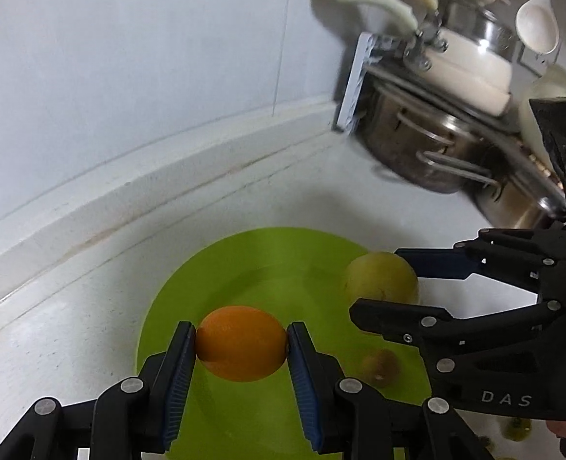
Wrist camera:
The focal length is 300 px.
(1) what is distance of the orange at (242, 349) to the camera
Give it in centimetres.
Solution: It's about 10.1 centimetres away.
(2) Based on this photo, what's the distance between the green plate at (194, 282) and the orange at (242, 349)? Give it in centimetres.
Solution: Roughly 11.6 centimetres.
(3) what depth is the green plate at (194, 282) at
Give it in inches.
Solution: 8.1 inches.
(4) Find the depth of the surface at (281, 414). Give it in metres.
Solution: Somewhere near 0.165 metres.
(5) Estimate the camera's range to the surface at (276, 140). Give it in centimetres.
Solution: About 36.4 centimetres.
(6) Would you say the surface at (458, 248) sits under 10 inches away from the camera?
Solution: yep
